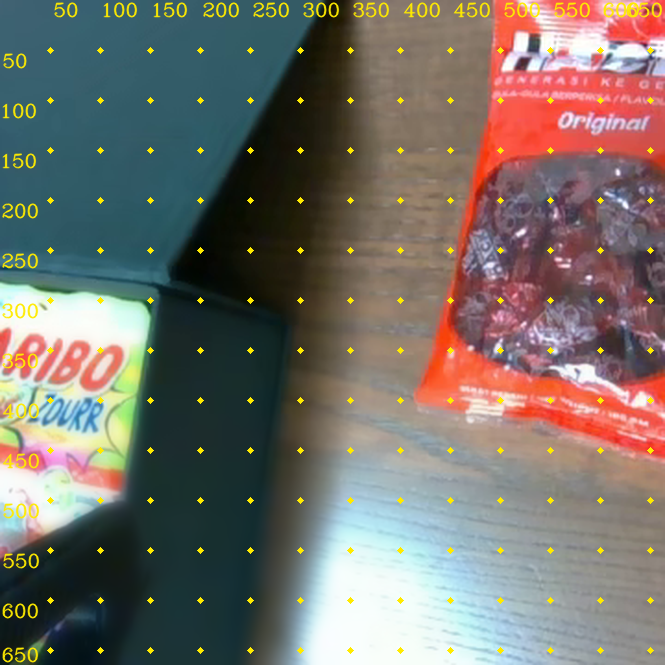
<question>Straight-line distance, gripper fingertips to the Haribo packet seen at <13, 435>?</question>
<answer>I estimate 9.3 inches.</answer>
